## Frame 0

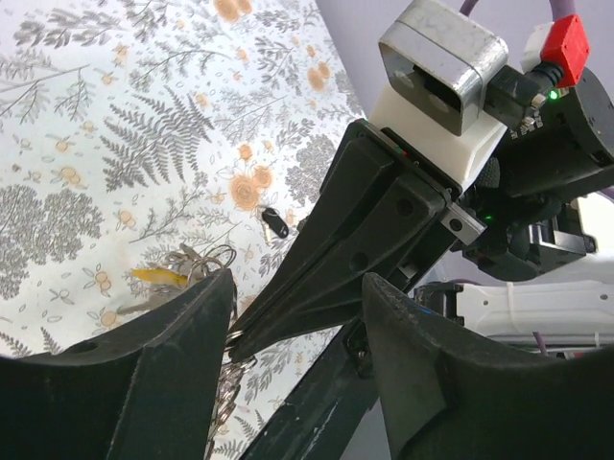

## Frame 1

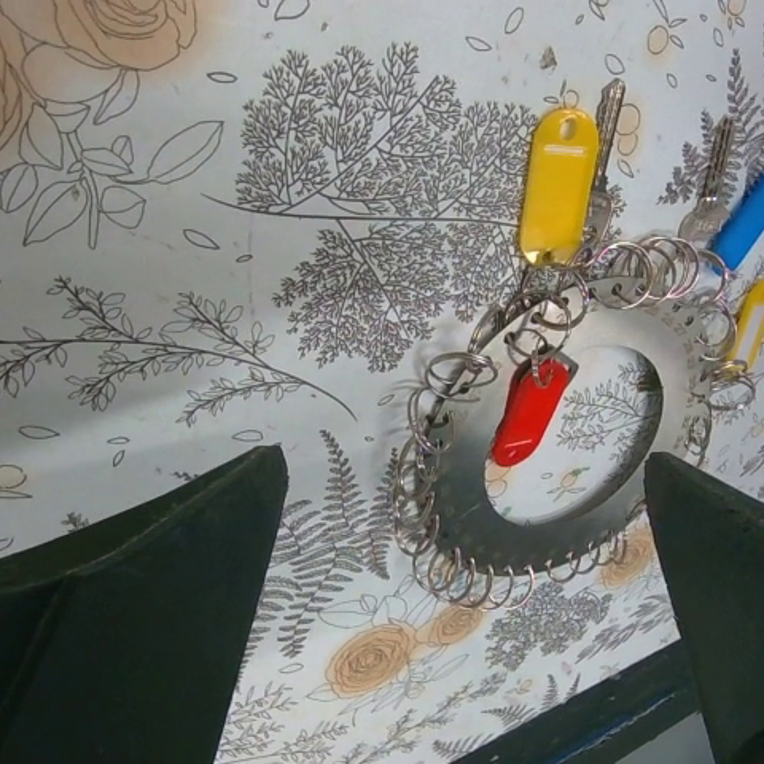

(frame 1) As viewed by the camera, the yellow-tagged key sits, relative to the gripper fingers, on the right.
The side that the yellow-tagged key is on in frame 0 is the left.
